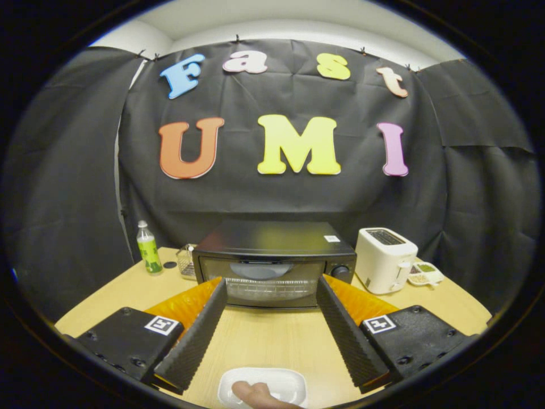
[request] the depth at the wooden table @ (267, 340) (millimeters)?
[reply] approximately 283 mm
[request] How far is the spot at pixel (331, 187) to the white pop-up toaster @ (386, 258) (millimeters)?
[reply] approximately 424 mm
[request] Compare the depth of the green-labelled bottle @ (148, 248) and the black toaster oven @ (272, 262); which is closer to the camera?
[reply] the black toaster oven
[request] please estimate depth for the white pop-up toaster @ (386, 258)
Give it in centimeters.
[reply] approximately 37.7 cm
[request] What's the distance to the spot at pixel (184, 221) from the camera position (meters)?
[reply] approximately 0.730 m
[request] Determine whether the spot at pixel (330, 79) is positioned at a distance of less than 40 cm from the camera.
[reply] no
